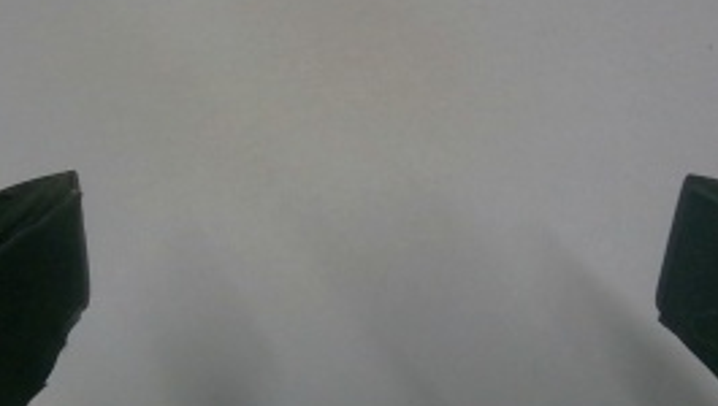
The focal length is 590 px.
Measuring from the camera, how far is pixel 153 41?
230 mm

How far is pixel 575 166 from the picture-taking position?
19.0 cm

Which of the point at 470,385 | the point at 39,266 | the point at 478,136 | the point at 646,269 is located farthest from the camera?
the point at 478,136

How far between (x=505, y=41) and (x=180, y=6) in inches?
5.41

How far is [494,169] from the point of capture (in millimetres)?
189

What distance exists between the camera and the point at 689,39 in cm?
23.2

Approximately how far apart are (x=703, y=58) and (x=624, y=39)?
2.8 cm

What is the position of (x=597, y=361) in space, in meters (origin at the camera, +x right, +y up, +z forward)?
(0.057, -0.038, 0.150)

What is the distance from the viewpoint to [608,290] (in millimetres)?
163

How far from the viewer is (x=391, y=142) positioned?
0.642 ft

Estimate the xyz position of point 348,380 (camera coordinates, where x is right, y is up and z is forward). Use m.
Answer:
(-0.003, -0.043, 0.145)

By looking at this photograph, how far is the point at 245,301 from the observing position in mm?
158

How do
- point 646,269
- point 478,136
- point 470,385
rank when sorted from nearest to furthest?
point 470,385
point 646,269
point 478,136

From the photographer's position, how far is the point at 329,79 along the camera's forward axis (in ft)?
0.706

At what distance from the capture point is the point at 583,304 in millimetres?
160

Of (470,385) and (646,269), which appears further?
(646,269)

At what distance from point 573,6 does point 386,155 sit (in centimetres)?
11.7

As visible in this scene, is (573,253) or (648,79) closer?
(573,253)

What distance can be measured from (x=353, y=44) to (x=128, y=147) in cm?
9.5

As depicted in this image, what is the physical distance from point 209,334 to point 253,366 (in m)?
0.015

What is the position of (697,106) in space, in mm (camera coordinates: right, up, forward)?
(115, 33, 208)

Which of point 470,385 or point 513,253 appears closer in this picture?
point 470,385

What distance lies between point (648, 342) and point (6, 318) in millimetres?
144
